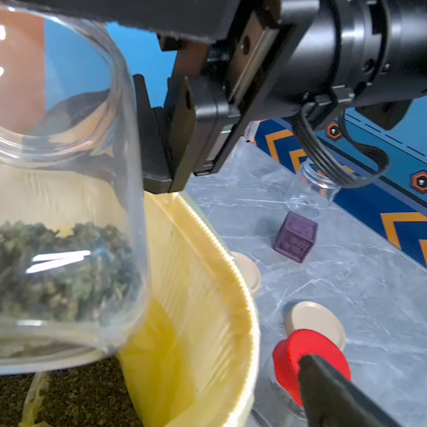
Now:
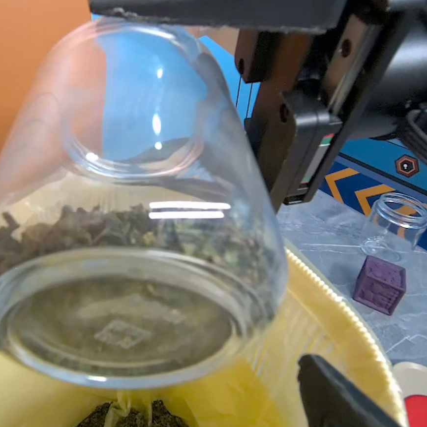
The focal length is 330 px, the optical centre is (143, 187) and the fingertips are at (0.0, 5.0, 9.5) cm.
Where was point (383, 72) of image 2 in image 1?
[282, 68]
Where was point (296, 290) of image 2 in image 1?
[200, 250]
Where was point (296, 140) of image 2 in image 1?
[196, 130]
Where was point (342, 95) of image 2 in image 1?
[243, 88]
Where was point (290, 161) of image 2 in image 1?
[193, 146]
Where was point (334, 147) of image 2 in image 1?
[236, 133]
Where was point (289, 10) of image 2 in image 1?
[176, 17]
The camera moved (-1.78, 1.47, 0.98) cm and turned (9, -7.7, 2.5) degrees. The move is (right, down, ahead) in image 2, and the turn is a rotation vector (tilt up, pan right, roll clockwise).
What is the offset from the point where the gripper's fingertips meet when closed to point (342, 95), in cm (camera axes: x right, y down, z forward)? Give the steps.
In image 1: (243, 88)
Lens distortion: small
Corrected for the turn = (243, 88) rotated by (-9, 7.7, -2.5) degrees = (286, 134)
Parallax in x = 286 − 342 = -56 px
Pixels from centre = 286 − 143 = 143 px
Depth = (focal length × move right − pixels from centre × move ahead) / parallax = (330 × (-1.78) − 143 × 0.98) / (-56) = (-587.4 − 140.14) / (-56) = -727.54 / (-56) = 13.0 cm
Right of the camera ≈ 7.9 cm
Down from the camera ≈ -3.4 cm
From the fingertips = (right, down, depth) − fingertips = (7.9, -3.4, 13.0) − (0.0, 5.0, 9.5) = (7.9, -8.4, 3.5) cm
If I closed now, would that point be between the fingertips? no
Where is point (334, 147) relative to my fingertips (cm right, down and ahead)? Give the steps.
In image 1: (236, 133)
Lens distortion: small
Corrected for the turn = (236, 133) rotated by (-9, 7.7, -2.5) degrees = (283, 179)
Parallax in x = 283 − 334 = -51 px
Pixels from centre = 283 − 143 = 140 px
Depth = (focal length × move right − pixels from centre × move ahead) / parallax = (330 × (-1.78) − 140 × 0.98) / (-51) = (-587.4 − 137.2) / (-51) = -724.6 / (-51) = 14.2 cm
Right of the camera = (x − centre x) × depth / focal length = (334 − 143) × 14.2 / 330 = 8.2 cm
Down from the camera = (y − centre y) × depth / focal length = (147 − 187) × 14.2 / 330 = -1.7 cm
From the fingertips = (right, down, depth) − fingertips = (8.2, -1.7, 14.2) − (0.0, 5.0, 9.5) = (8.2, -6.7, 4.7) cm
If I closed now, would that point be between the fingertips? no
